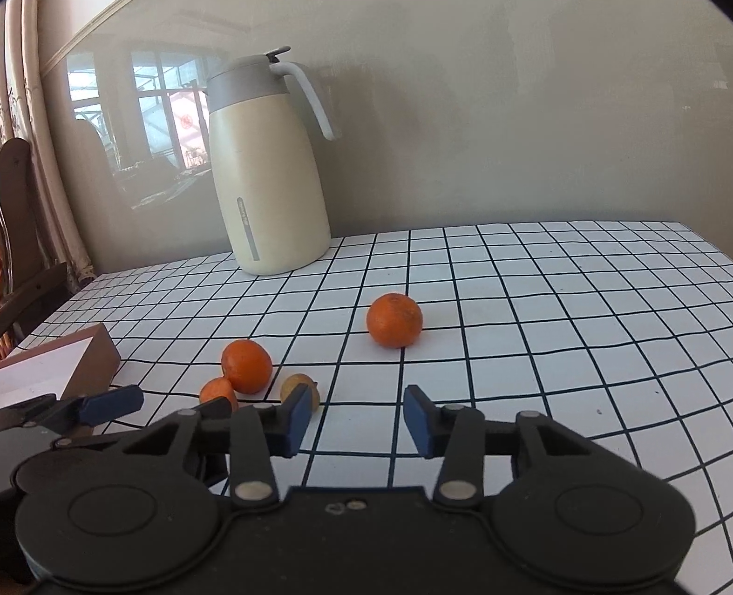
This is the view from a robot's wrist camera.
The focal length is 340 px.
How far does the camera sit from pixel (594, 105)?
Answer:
Roughly 14.3 in.
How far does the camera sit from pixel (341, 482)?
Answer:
Roughly 6.5 in.
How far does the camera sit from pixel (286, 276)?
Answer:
Roughly 15.9 in.
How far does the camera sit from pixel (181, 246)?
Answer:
Roughly 22.7 in.
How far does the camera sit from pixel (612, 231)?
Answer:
Roughly 15.3 in.
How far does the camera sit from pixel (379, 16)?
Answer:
Roughly 14.1 in.
